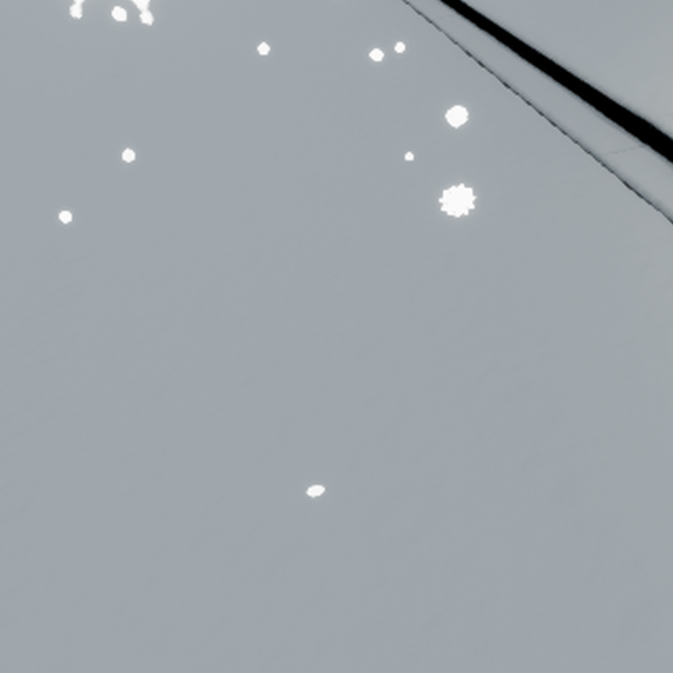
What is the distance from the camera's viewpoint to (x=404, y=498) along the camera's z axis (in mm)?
3046

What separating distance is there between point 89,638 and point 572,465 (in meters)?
2.20

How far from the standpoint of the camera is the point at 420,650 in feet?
8.12

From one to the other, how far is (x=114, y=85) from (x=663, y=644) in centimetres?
909

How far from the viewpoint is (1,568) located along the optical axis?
10.2 ft

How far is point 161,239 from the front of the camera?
5464 mm

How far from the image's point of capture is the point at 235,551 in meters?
2.98

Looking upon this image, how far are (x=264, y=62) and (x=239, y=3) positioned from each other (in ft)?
13.2

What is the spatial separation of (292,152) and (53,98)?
438 cm

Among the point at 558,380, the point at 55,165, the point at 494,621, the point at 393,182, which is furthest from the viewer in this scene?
the point at 55,165

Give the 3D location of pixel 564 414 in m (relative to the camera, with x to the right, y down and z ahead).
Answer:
(1.14, 0.39, 3.29)

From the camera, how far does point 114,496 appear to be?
334cm

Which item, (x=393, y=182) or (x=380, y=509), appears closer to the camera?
(x=380, y=509)

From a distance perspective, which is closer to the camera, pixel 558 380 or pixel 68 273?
pixel 558 380

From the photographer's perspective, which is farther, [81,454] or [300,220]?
[300,220]

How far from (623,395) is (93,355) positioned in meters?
3.14

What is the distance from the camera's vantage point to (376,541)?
2892 millimetres

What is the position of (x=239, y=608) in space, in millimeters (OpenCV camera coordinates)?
(-388, 1113, 2747)

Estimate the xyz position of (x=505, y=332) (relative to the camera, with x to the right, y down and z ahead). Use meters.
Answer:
(0.99, -0.02, 3.87)

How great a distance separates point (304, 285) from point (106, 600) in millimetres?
2358

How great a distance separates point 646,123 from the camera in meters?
5.29

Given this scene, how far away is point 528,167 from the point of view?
5.49 metres

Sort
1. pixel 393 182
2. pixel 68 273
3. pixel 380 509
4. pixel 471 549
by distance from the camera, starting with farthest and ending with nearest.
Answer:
pixel 393 182 → pixel 68 273 → pixel 380 509 → pixel 471 549
